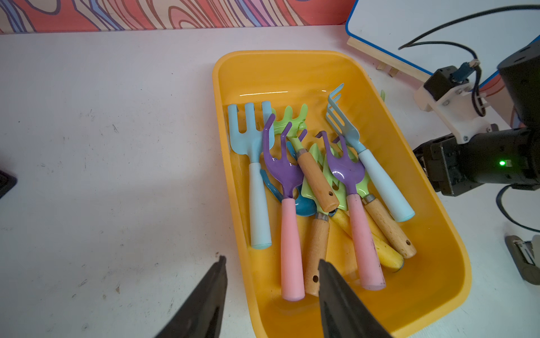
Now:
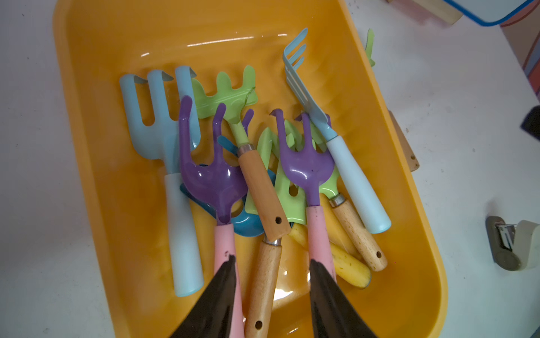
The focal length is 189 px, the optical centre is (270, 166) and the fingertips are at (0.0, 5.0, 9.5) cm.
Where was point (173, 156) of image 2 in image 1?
[257, 152]
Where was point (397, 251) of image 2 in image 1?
[424, 243]
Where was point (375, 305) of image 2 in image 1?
[408, 287]
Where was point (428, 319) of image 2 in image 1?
[454, 288]
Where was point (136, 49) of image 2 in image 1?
[237, 92]
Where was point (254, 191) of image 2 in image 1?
[309, 176]
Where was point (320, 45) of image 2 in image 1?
[348, 97]
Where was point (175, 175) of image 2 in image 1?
[257, 163]
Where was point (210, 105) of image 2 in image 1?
[278, 127]
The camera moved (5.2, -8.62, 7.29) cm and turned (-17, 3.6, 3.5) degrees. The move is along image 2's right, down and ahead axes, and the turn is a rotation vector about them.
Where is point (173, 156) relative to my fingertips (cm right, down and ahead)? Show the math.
Same point in image 1: (257, 152)
Lens distortion: small
Without the rotation = (257, 152) rotated by (17, -3.6, -3.5) degrees = (241, 94)
Disparity in x = 241 - 173 = 68 px
Pixels from centre = 241 - 270 = -29 px
Depth = (focal length · move right - pixels from centre · move ahead) / disparity = (189 · 5.2 - (-29) · 7.29) / 68 = (982.8 - (-211.41)) / 68 = 1194.21 / 68 = 17.6 cm
Right of the camera = (x - centre x) · depth / focal length = (173 - 270) · 17.6 / 189 = -9.0 cm
Down from the camera = (y - centre y) · depth / focal length = (156 - 166) · 17.6 / 189 = -0.9 cm
From the fingertips = (right, down, depth) - fingertips = (-9.0, -0.9, 17.6) - (0.0, 5.0, 9.5) = (-9.0, -5.9, 8.1) cm
Between the fingers? no
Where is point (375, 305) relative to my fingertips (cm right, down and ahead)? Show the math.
Same point in image 1: (408, 287)
Lens distortion: small
Without the rotation = (408, 287) rotated by (17, -3.6, -3.5) degrees = (380, 209)
Disparity in y = 209 - 305 = -96 px
Pixels from centre = 209 - 166 = 43 px
Depth = (focal length · move down - pixels from centre · move ahead) / disparity = (189 · (-8.62) - 43 · 7.29) / (-96) = (-1629.18 - 313.47) / (-96) = -1942.65 / (-96) = 20.2 cm
Right of the camera ≈ 11.2 cm
Down from the camera ≈ 14.0 cm
From the fingertips = (right, down, depth) - fingertips = (11.2, 14.0, 20.2) - (0.0, 5.0, 9.5) = (11.2, 9.0, 10.7) cm
Between the fingers? no
